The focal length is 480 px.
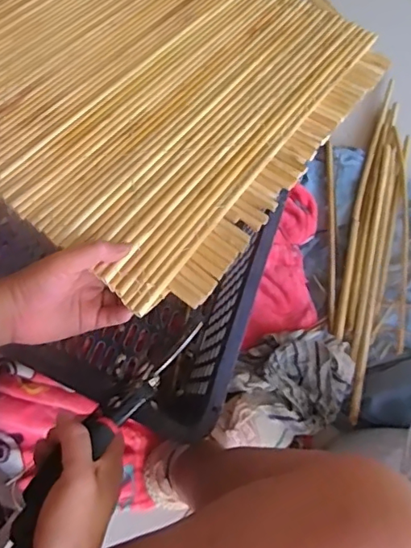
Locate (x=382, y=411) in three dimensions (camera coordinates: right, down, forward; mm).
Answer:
(241, 177, 788)

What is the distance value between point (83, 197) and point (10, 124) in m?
0.13

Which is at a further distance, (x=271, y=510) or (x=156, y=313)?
(x=156, y=313)

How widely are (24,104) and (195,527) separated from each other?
0.42 m

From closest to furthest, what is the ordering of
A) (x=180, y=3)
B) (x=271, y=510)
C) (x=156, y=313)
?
(x=271, y=510) → (x=180, y=3) → (x=156, y=313)

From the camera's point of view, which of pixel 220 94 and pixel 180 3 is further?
pixel 180 3

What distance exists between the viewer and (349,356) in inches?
31.12

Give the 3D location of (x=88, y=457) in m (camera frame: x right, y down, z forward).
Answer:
(-0.089, 0.127, 0.380)

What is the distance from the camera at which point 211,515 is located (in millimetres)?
401

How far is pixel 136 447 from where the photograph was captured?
2.506 ft

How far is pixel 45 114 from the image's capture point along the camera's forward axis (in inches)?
19.06

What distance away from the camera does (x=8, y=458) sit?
0.74 metres

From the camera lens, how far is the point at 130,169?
46.9 cm

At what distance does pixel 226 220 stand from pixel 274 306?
1.266 ft

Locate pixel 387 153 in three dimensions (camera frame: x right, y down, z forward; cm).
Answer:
(33.3, -23.5, 92.0)

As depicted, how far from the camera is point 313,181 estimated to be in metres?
0.89

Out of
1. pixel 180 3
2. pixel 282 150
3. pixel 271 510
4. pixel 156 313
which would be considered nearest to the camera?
pixel 271 510

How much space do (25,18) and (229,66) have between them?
0.907 ft

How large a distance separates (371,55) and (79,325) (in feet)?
1.58

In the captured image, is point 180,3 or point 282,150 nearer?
point 282,150

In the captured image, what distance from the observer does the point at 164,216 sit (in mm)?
452

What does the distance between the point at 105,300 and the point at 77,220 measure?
0.261 ft

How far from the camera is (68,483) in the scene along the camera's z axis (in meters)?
0.37
